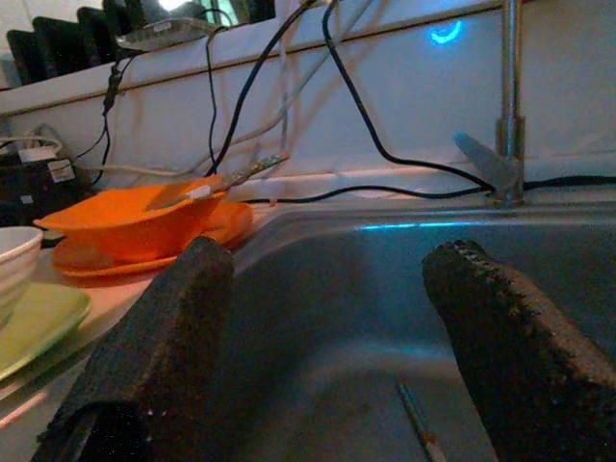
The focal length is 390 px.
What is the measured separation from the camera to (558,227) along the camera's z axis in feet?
1.12

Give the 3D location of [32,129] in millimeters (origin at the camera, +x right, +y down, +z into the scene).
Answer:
(-510, -183, 709)

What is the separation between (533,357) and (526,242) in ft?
1.09

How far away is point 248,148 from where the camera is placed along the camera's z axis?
52.7 cm

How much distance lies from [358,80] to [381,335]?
29.4 cm

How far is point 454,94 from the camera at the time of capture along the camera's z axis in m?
0.42

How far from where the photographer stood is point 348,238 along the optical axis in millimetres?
414

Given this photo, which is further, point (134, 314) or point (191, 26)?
point (191, 26)

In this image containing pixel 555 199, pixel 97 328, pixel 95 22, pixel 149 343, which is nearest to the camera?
pixel 149 343

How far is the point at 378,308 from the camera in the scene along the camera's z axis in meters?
0.42

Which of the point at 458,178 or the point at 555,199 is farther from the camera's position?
the point at 458,178

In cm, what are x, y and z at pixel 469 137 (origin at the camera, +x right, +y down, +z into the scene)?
(15.4, -8.6, 36.3)

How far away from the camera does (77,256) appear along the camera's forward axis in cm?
40.0

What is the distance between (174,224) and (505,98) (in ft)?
1.11

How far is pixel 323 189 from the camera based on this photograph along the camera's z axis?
512mm

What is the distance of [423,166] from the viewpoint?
41.7 centimetres

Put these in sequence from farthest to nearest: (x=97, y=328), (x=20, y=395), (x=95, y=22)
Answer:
(x=95, y=22) → (x=97, y=328) → (x=20, y=395)

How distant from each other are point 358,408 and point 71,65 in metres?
0.74

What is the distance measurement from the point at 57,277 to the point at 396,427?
0.37m

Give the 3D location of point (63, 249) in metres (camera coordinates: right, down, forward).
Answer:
(-0.267, 0.024, 0.419)

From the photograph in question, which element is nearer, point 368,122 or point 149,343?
point 149,343

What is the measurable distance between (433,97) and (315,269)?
23.2 centimetres

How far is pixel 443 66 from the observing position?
0.41 meters
